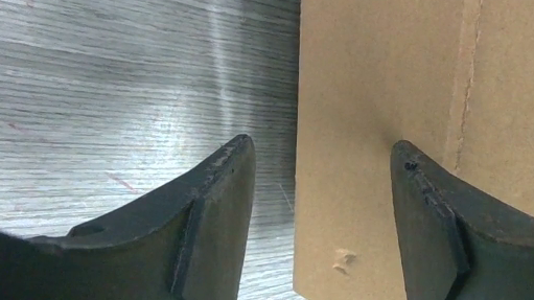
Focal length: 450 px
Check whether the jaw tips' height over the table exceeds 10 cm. Nope.
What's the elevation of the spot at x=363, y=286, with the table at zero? About 7.1 cm.
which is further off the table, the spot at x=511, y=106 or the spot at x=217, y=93 The spot at x=511, y=106.
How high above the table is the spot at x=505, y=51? About 11.1 cm.
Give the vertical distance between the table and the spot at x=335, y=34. About 5.6 cm.
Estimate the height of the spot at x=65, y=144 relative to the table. About 0.0 cm.
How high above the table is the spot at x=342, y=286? About 6.1 cm.
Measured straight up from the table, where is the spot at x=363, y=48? About 6.8 cm.
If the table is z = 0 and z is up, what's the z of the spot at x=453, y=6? About 9.7 cm.
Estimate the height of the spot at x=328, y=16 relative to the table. About 5.4 cm.
